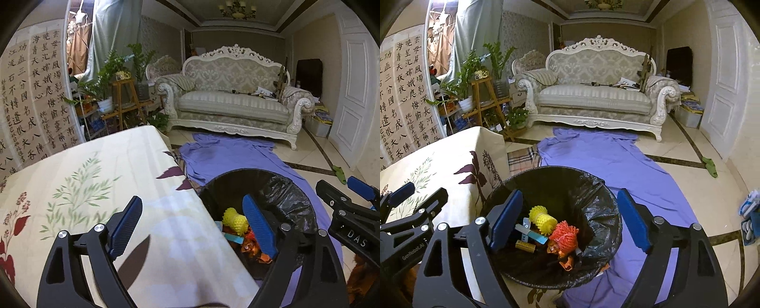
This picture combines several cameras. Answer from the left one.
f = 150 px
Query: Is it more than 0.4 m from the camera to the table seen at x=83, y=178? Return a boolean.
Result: false
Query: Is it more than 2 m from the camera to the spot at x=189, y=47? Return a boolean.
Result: true
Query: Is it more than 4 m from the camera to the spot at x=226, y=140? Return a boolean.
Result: false
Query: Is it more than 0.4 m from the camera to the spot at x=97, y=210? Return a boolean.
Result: false
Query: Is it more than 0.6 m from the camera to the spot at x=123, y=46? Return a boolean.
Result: true
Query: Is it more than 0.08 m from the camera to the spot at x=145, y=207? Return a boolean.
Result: true
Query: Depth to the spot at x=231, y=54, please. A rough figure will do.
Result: About 1.8 m from the camera.
